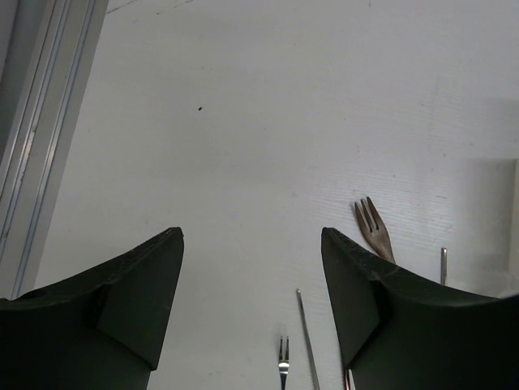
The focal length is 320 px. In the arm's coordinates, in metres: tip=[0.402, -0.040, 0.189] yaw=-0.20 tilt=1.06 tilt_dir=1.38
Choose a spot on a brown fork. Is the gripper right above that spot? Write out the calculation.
Brown fork: pixel (370, 223)
Going straight down, the gripper lands at: (261, 245)
Error right in the image: about 0.110 m
Error up in the image: about 0.021 m
Image right, in the arm's axes = (cos(yaw), sin(yaw)) = (cos(-0.20), sin(-0.20)) = (0.980, -0.199)
Image up, in the arm's axes = (-sin(yaw), cos(yaw)) = (0.199, 0.980)
Move = error right * image right + error up * image up = 0.110 * (0.980, -0.199) + 0.021 * (0.199, 0.980) = (0.112, -0.001) m
Target = tip + move = (0.402, -0.040) + (0.112, -0.001) = (0.514, -0.041) m
Distance to move = sqrt(0.112^2 + (-0.001)^2) = 0.112 m
Lined up (within 0.02 m)? 0.112 >= 0.02, so no
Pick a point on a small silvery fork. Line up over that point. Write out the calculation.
Small silvery fork: pixel (284, 365)
Going straight down, the gripper lands at: (261, 245)
Error right in the image: about 0.021 m
Error up in the image: about -0.115 m
Image right, in the arm's axes = (cos(yaw), sin(yaw)) = (cos(-0.20), sin(-0.20)) = (0.980, -0.199)
Image up, in the arm's axes = (-sin(yaw), cos(yaw)) = (0.199, 0.980)
Move = error right * image right + error up * image up = 0.021 * (0.980, -0.199) + (-0.115) * (0.199, 0.980) = (-0.002, -0.117) m
Target = tip + move = (0.402, -0.040) + (-0.002, -0.117) = (0.400, -0.157) m
Distance to move = sqrt((-0.002)^2 + (-0.117)^2) = 0.117 m
Lined up already (within 0.02 m)? 0.117 >= 0.02, so no
